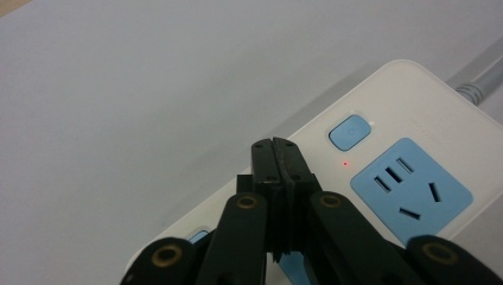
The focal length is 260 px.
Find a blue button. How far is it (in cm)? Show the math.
Position in the image: (349, 131)
Opposite edges: (334, 144), (365, 119)
Apparent size = √((365 − 334)² + (144 − 119)²) = 40 px
True size ≈ 1.9 cm
Depth = focal length × true size ÷ apparent size = 260 × 1.9 ÷ 40 = 12.3 cm
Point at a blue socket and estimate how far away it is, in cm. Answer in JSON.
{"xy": [411, 190], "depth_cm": 10.6}
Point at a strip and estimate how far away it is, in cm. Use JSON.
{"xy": [415, 113], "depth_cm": 11.7}
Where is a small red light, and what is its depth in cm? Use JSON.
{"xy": [345, 163], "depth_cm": 11.2}
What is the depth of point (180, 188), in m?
0.148
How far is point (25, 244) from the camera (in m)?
0.146
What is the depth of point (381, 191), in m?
0.107
